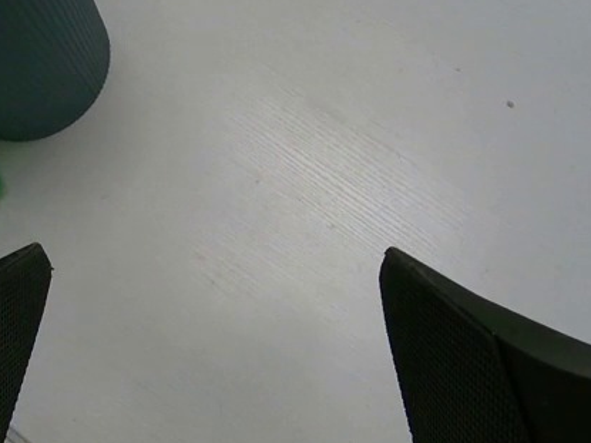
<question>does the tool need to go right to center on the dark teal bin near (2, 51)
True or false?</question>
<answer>false</answer>
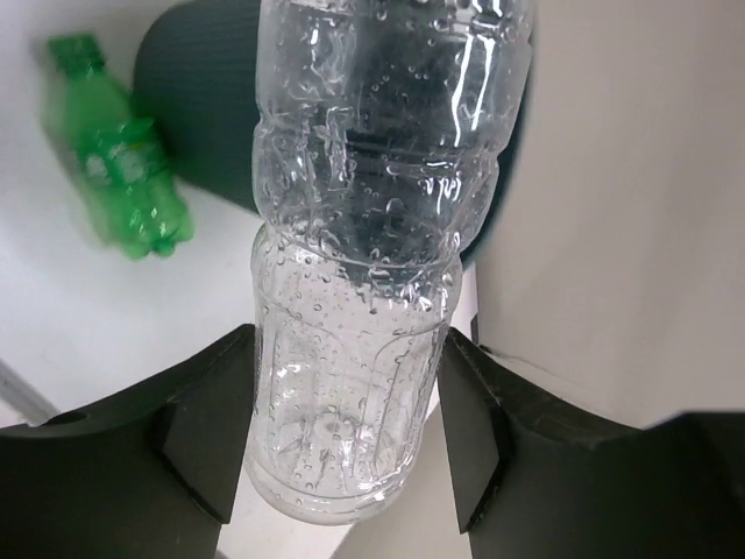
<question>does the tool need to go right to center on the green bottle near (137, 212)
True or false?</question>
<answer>false</answer>
